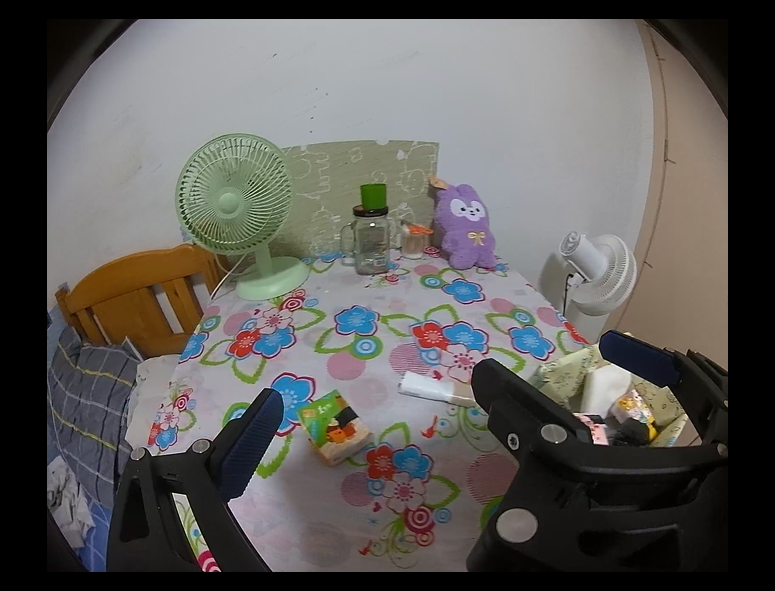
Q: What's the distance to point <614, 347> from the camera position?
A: about 112 mm
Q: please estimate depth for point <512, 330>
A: about 411 mm
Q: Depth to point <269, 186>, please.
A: about 349 mm
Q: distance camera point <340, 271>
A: about 582 mm
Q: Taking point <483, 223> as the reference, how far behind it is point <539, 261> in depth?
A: about 239 mm
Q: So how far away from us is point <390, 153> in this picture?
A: about 542 mm
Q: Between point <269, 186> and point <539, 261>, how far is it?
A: about 855 mm
